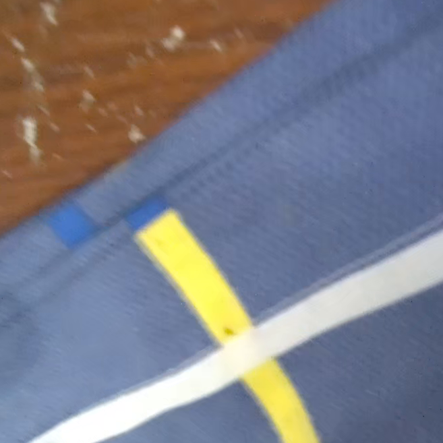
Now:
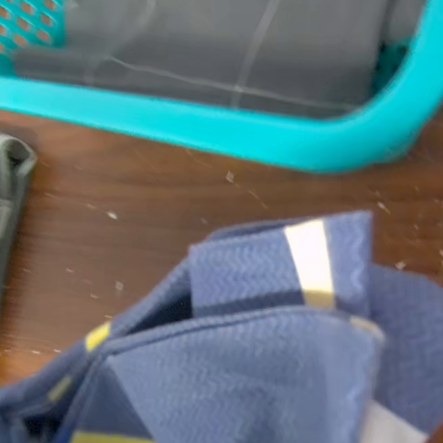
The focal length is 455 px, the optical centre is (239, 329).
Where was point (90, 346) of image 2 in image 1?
moved
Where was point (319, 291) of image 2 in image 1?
moved
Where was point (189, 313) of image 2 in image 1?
moved
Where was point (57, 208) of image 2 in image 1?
out of view
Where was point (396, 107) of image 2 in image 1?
out of view
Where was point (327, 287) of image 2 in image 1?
moved
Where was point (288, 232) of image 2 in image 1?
moved
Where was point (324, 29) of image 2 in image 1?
out of view
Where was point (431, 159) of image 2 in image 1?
out of view
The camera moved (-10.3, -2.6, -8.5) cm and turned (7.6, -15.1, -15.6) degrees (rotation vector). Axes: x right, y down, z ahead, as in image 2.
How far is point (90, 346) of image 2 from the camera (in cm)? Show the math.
Match in image 1: it moved, so can't triangulate
Depth by eye ≈ 11.7 cm
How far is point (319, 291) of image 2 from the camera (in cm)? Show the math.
Match in image 1: it moved, so can't triangulate
Depth by eye ≈ 7.9 cm
